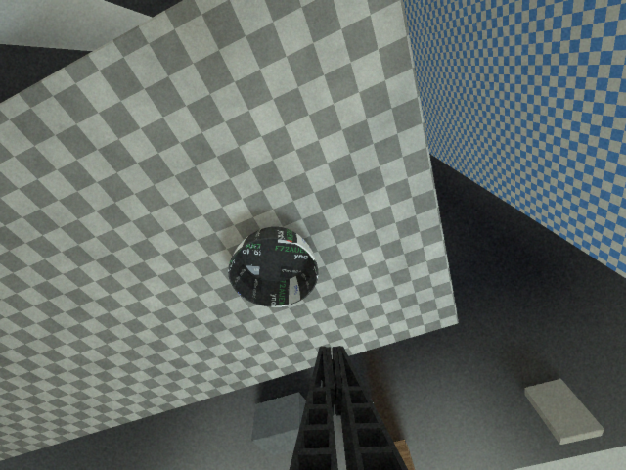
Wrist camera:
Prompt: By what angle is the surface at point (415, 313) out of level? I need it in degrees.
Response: 0

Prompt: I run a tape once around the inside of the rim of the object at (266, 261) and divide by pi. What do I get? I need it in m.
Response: 0.111

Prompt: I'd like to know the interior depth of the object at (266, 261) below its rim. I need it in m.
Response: 0.041

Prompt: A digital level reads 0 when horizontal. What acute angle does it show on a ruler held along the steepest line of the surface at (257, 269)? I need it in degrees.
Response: 1

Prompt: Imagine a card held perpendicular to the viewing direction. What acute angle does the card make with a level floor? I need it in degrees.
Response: 32

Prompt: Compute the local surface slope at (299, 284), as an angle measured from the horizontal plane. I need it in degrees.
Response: 75

